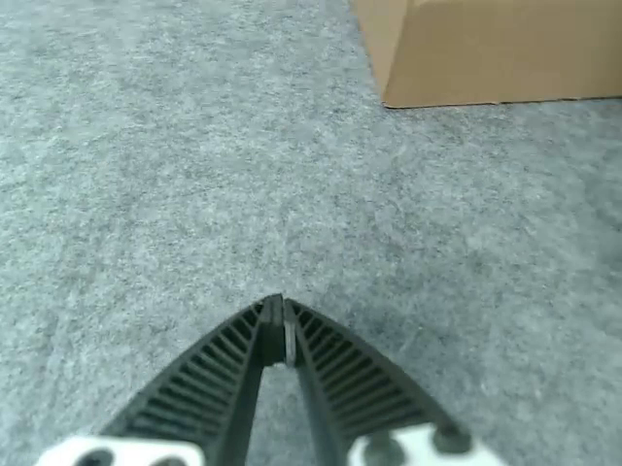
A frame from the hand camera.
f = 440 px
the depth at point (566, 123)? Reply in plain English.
0.253m from the camera.
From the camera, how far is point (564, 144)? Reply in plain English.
Somewhere near 0.245m.
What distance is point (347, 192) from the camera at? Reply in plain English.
It's 0.219m away.
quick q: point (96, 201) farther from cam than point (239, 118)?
no
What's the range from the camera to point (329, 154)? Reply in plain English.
0.231m.
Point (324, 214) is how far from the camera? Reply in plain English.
The camera is 0.212m from point (324, 214).
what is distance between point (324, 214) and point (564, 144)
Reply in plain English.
roughly 0.144m
